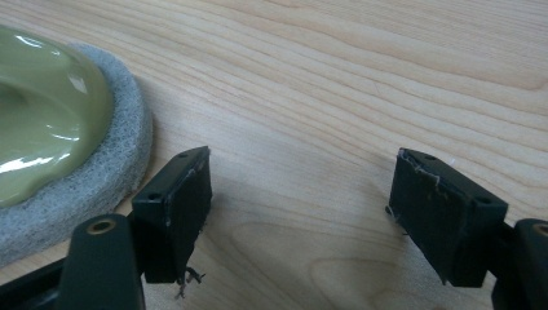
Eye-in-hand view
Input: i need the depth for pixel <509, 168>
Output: About 0.115 meters.
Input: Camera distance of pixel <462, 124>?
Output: About 0.126 meters.
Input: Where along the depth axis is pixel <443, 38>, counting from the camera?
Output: About 0.153 meters.
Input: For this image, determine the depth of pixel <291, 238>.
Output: About 0.101 meters.
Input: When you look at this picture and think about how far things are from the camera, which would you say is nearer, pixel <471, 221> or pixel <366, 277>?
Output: Pixel <471, 221>.
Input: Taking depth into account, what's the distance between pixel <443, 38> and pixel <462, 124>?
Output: About 0.059 meters.
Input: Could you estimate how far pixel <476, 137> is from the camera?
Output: About 0.122 meters.
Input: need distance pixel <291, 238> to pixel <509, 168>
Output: About 0.096 meters.
